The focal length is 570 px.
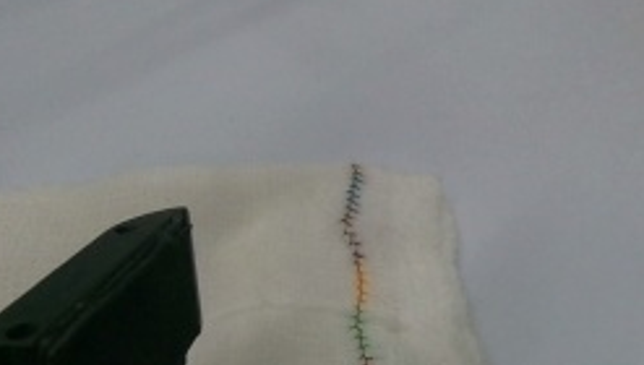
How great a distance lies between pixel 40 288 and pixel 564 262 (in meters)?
0.129

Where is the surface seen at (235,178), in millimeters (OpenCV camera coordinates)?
(-23, -1, 161)

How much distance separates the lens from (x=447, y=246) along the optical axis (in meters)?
0.158

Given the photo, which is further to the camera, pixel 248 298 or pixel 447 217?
pixel 447 217

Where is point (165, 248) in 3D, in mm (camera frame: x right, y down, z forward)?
(-23, 10, 89)

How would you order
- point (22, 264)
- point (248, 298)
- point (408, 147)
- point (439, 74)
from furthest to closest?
point (439, 74)
point (408, 147)
point (22, 264)
point (248, 298)

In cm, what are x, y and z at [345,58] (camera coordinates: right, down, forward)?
(0.9, -4.6, 21.3)

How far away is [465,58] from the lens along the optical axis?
0.685 ft

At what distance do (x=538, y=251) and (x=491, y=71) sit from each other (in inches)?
3.05

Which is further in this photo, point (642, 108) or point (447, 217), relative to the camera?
point (642, 108)

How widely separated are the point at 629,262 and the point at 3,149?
0.641ft

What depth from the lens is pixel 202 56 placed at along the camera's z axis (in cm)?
21.8

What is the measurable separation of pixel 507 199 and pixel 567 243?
22mm

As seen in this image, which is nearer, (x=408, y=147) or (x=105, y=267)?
(x=105, y=267)

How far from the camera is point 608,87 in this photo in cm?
19.4

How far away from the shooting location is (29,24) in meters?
0.234

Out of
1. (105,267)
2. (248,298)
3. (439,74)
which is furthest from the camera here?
(439,74)

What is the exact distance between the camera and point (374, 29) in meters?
0.222

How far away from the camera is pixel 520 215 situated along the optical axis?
16.4 cm

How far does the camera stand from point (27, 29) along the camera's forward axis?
0.233 m

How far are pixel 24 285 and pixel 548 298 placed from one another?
13.6 cm

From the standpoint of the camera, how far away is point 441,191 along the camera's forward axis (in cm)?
17.1

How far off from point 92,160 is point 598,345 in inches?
6.26
